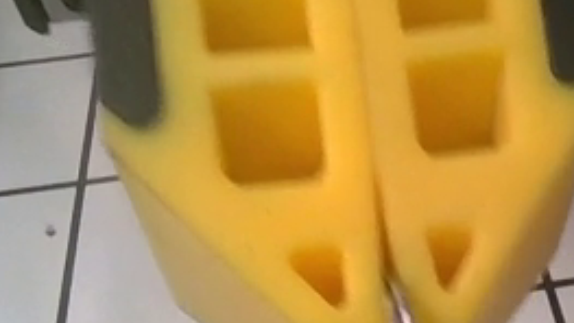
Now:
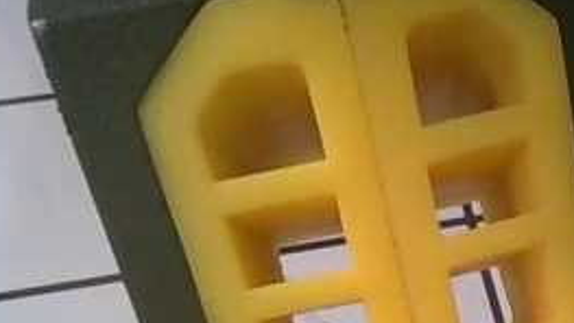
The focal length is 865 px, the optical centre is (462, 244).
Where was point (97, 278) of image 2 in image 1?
out of view
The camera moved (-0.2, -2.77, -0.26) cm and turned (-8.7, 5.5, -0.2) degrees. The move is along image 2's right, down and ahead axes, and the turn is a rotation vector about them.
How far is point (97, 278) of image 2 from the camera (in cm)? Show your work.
In image 1: out of view, so can't triangulate
Depth ~ 33.7 cm
